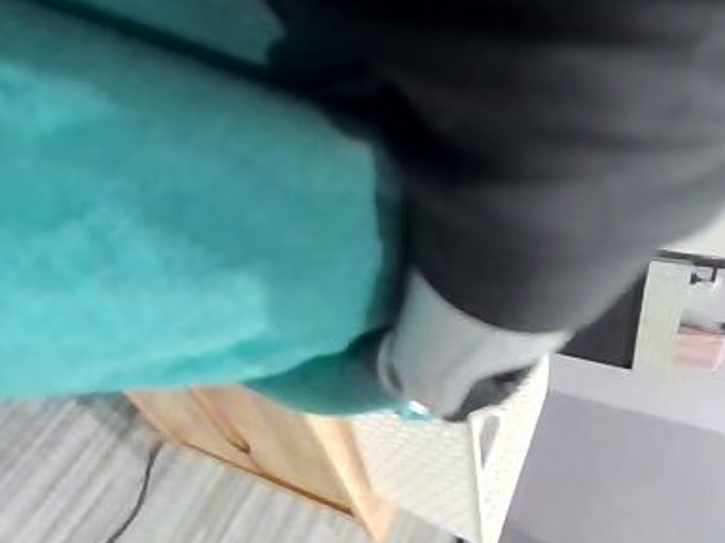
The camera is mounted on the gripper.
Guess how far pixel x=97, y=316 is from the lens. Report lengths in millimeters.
About 71 millimeters from the camera.
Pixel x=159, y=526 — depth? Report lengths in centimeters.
About 119.8 centimeters from the camera.
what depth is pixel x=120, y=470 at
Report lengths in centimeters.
About 107.7 centimeters from the camera.
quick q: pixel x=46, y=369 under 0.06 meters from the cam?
no
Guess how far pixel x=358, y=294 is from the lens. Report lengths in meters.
That's 0.084 meters.
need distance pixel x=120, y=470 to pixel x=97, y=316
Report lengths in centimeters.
Looks like 115.7 centimeters.
